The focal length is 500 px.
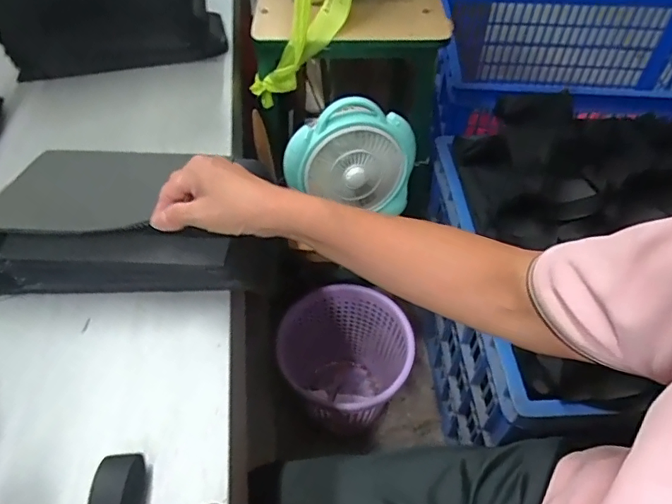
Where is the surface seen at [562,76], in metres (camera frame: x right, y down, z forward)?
(0.815, -0.630, 1.786)

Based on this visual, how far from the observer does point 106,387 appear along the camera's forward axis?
459mm

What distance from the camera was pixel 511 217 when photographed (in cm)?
86.7

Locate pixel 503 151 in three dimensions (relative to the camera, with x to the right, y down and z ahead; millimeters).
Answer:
(297, -178, 882)

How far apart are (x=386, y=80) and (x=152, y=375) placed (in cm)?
99.4

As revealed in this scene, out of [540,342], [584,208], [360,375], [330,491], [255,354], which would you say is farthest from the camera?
[360,375]

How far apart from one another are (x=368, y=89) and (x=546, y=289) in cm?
102.8

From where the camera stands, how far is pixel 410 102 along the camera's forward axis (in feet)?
4.391

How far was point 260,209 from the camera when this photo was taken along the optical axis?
0.409 metres

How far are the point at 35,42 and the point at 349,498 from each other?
739mm

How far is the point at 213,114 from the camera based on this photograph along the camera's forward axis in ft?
2.273

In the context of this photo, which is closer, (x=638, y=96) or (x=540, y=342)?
(x=540, y=342)

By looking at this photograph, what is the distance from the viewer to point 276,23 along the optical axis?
0.859 m

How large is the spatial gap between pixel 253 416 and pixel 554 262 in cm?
90.6

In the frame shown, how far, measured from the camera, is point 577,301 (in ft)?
1.069

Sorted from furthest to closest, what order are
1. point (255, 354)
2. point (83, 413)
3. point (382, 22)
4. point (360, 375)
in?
point (360, 375)
point (255, 354)
point (382, 22)
point (83, 413)

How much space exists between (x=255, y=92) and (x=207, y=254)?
0.504m

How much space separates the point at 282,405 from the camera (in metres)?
1.122

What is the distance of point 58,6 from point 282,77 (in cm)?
34.0

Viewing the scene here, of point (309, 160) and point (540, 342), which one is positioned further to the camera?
point (309, 160)

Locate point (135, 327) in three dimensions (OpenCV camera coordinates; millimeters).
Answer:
(-199, 76, 495)

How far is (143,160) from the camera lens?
21.75 inches
